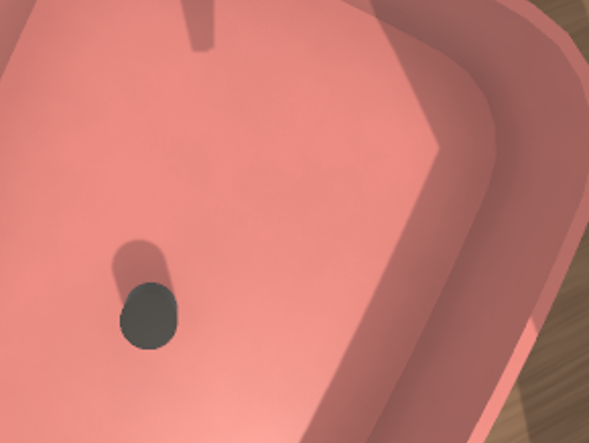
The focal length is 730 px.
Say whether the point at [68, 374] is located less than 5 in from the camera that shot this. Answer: no
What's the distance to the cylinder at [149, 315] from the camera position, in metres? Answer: 0.263
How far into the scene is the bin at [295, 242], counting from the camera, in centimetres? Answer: 29.6
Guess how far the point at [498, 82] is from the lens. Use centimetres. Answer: 28.4
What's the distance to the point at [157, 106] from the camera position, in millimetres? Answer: 283
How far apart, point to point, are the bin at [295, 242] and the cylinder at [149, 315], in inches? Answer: 2.7
